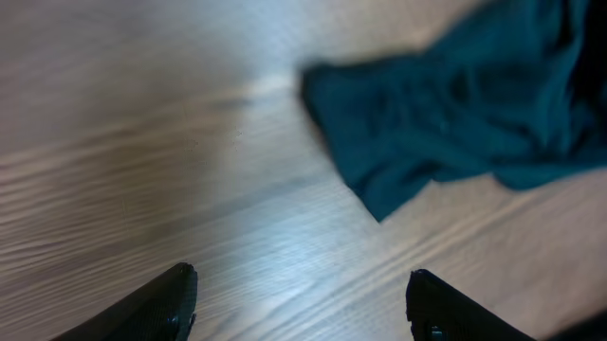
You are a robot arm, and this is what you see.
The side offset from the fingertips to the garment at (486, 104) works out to one hundred forty-two millimetres right.
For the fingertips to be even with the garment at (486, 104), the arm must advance one hundred sixty-six millimetres.
